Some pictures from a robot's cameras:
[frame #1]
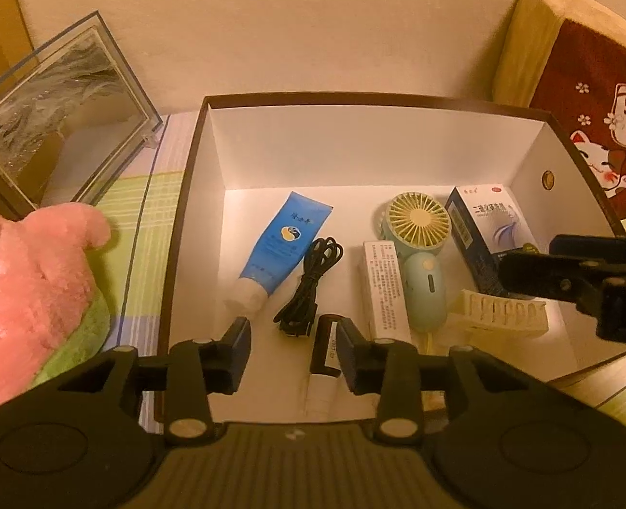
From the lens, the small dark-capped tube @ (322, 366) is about 10 in away.
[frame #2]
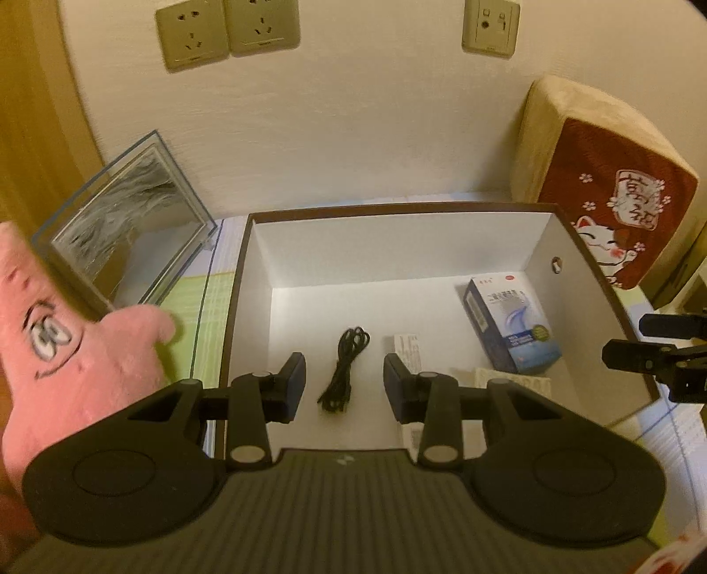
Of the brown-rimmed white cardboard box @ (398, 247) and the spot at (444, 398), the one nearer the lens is the spot at (444, 398).
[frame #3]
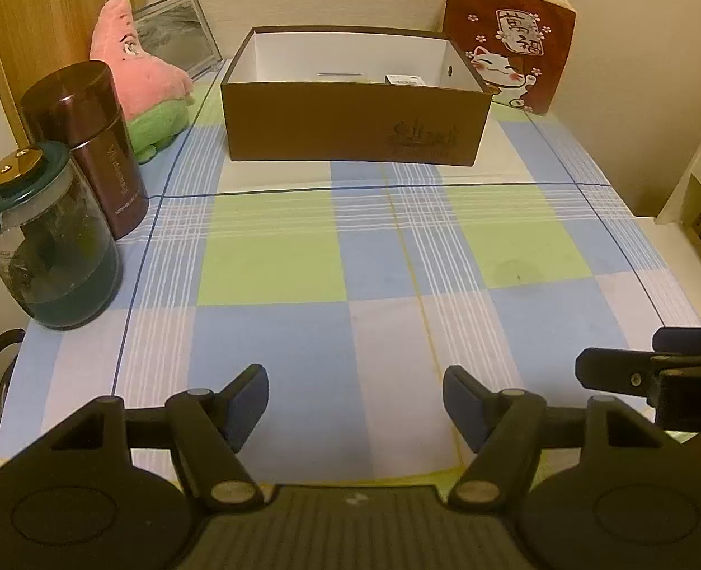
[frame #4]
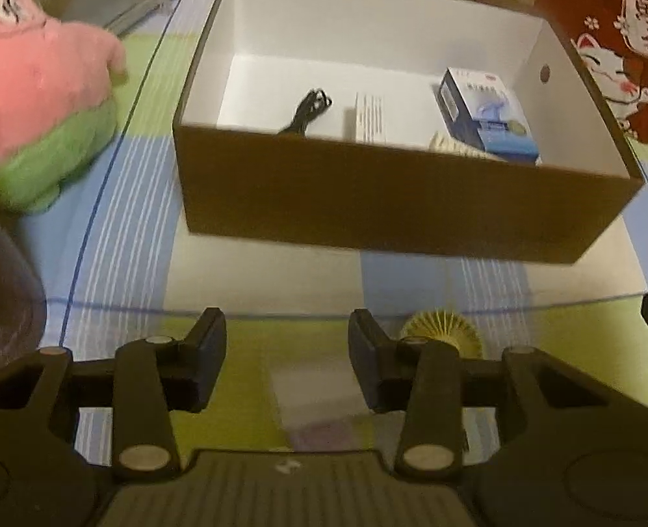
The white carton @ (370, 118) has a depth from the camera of 16 in.
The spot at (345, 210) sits 13 in from the camera.
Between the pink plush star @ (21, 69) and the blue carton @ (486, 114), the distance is 16 in.
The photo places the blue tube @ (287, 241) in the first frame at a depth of 13 in.
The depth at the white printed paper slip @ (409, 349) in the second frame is 12 in.
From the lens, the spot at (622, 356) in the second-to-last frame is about 6 in away.
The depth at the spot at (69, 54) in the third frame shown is 15 in.
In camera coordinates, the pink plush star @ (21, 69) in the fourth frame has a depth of 10 in.
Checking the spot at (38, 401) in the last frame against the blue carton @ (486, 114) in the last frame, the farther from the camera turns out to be the blue carton @ (486, 114) in the last frame.
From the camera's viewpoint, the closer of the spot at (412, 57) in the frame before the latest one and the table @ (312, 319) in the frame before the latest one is the table @ (312, 319) in the frame before the latest one.
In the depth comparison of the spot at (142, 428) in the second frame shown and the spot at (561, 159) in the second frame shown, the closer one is the spot at (142, 428) in the second frame shown.
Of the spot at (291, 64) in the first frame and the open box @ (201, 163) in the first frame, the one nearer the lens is the open box @ (201, 163) in the first frame.
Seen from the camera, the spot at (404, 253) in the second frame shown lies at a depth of 14 in.
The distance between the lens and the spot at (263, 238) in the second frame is 13 in.
